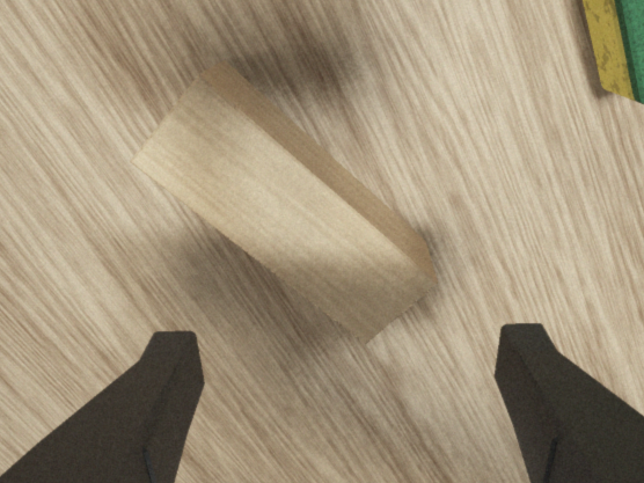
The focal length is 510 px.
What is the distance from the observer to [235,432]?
239mm

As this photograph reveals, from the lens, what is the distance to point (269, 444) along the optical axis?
0.793 feet

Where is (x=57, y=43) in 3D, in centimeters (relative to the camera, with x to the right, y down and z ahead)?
(-8.4, -6.3, 16.6)

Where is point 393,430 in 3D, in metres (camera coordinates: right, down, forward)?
(0.033, 0.086, 0.235)

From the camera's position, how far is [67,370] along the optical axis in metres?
0.227

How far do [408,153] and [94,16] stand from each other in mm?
109

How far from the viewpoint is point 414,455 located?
0.242 meters

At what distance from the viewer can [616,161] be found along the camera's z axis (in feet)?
0.569

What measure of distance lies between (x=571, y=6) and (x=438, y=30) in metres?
0.042

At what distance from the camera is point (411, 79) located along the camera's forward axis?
0.165 m

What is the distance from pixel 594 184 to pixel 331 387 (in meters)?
0.135

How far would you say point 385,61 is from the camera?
163 millimetres

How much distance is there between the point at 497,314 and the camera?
0.204 metres
